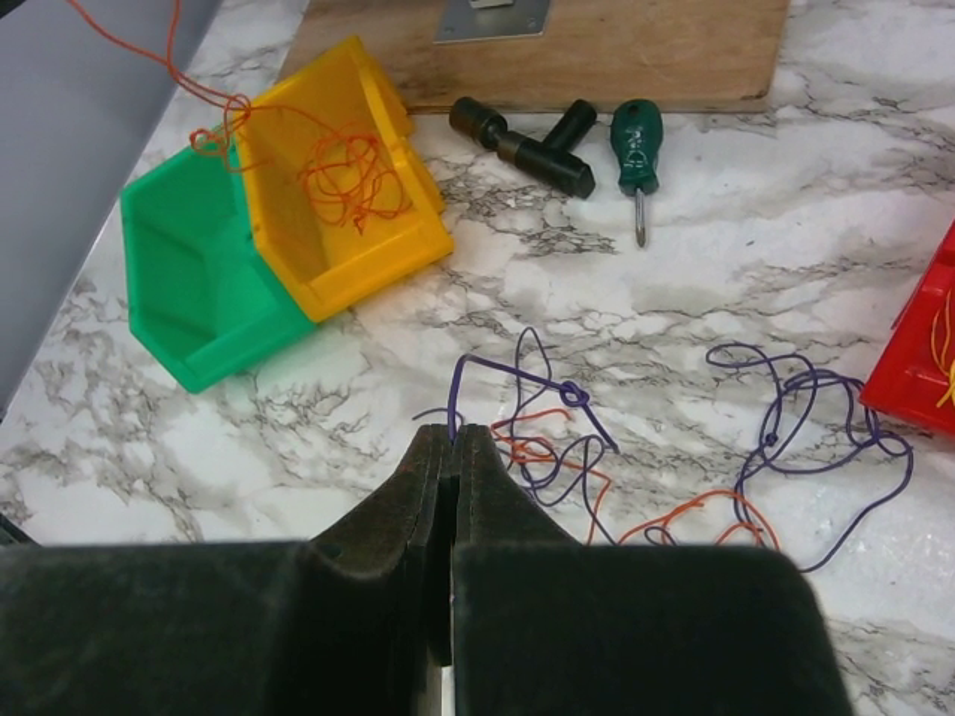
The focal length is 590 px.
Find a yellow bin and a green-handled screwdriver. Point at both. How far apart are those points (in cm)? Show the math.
Yellow bin: pixel (409, 245), depth: about 40.5 cm
Green-handled screwdriver: pixel (637, 123), depth: about 37.3 cm
Difference across the image: about 16.6 cm
Depth difference = 40.5 - 37.3 = 3.2 cm
Straight-line distance = sqrt(difference across the image^2 + depth difference^2) = sqrt(16.6^2 + 3.2^2) = 16.9 cm
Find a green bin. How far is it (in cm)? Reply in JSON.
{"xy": [211, 309], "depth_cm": 50.9}
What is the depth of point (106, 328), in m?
0.570
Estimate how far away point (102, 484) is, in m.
0.508
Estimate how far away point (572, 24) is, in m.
0.442
